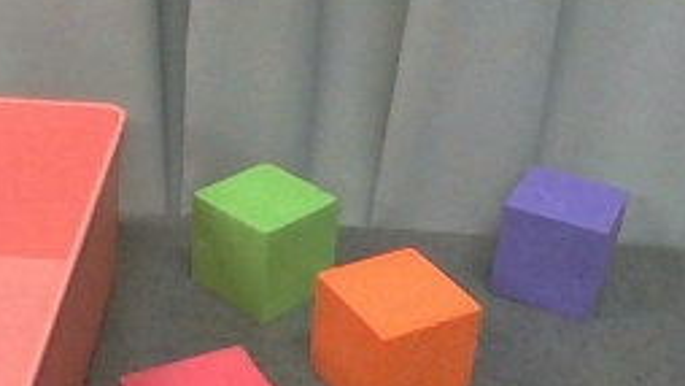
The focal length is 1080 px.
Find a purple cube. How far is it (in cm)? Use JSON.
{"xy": [562, 217], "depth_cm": 61.1}
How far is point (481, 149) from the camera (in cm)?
68.1
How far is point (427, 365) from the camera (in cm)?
53.3
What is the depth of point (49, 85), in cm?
67.1
